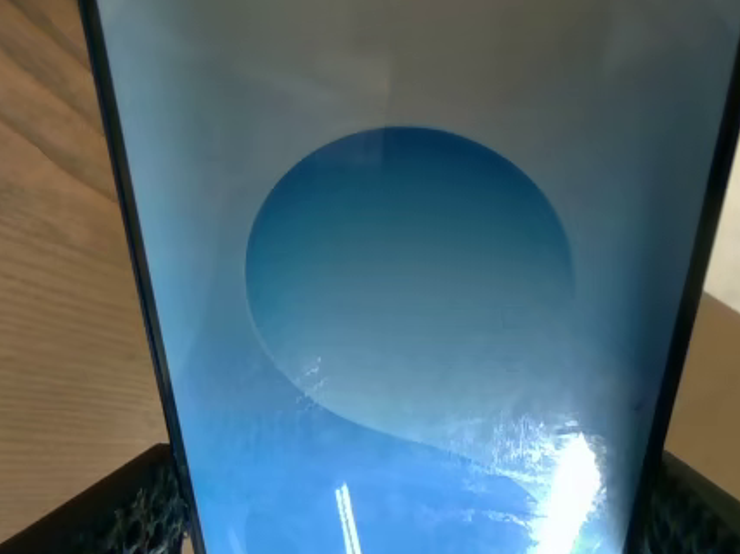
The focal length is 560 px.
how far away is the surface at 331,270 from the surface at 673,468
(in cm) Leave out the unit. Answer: 5.8
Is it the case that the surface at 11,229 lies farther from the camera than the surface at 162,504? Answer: Yes.
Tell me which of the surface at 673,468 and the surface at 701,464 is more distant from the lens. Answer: surface at 701,464
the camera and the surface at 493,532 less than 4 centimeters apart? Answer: No.
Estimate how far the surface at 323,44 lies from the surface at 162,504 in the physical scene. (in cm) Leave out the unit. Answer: 6.9
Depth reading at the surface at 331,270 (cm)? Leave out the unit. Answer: 7.6
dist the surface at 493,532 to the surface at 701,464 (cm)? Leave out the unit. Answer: 92.2
